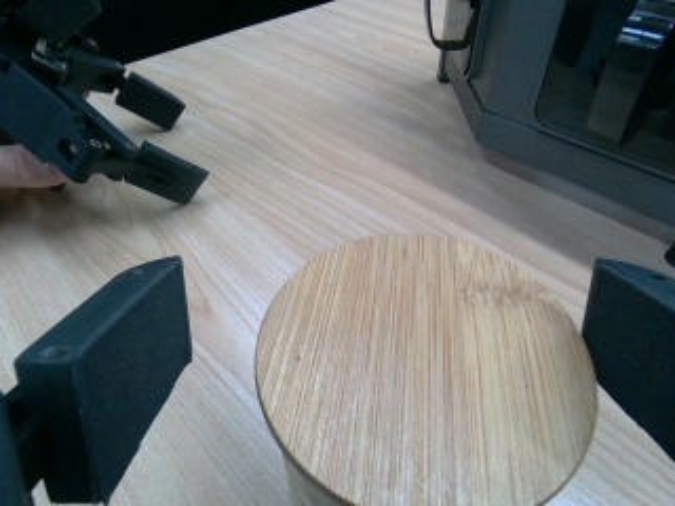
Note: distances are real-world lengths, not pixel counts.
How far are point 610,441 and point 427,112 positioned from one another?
0.249m

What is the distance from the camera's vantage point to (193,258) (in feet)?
0.774

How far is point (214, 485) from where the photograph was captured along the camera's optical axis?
0.155 m

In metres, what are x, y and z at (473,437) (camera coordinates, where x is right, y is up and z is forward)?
(0.024, -0.032, 0.079)

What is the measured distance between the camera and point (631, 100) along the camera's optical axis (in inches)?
7.17

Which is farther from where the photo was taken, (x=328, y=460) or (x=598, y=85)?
(x=598, y=85)

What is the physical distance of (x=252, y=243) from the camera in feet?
0.797

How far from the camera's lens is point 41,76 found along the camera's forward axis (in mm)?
213

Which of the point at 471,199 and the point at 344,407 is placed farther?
the point at 471,199

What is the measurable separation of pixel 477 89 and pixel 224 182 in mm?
164

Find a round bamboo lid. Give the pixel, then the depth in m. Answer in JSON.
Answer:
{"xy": [425, 380], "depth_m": 0.087}

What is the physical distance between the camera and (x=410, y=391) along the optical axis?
0.281ft

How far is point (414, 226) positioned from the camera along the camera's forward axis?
248mm

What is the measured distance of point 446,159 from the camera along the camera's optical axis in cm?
29.4

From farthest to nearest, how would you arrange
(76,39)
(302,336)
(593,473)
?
1. (76,39)
2. (593,473)
3. (302,336)

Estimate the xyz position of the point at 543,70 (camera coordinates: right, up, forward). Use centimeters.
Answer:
(10.3, 9.1, 22.6)

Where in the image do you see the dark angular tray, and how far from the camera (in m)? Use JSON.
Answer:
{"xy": [572, 117], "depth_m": 0.224}

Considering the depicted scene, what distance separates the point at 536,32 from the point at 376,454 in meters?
0.220
